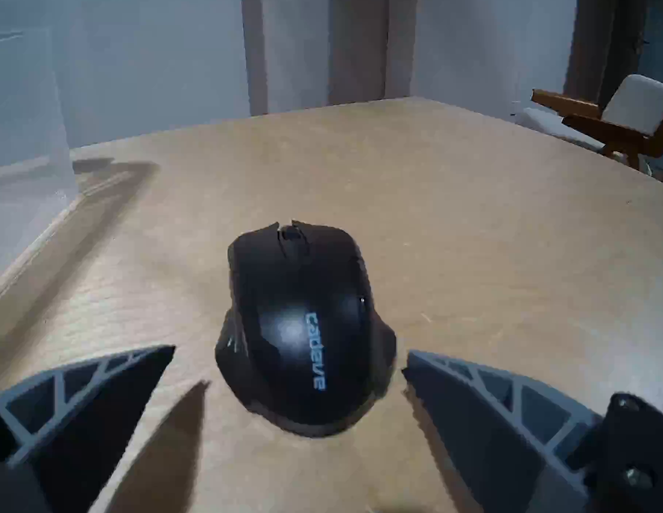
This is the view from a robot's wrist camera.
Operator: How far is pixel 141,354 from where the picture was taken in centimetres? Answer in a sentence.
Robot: The distance between the lens and pixel 141,354 is 9cm.
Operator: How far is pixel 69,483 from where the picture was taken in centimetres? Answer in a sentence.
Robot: The distance between the lens and pixel 69,483 is 6cm.
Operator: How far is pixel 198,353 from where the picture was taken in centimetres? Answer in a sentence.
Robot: The distance between the lens and pixel 198,353 is 15cm.
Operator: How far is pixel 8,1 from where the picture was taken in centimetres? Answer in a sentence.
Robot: The distance between the lens and pixel 8,1 is 82cm.
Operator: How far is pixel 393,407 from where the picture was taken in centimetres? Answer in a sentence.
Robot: The distance between the lens and pixel 393,407 is 14cm.
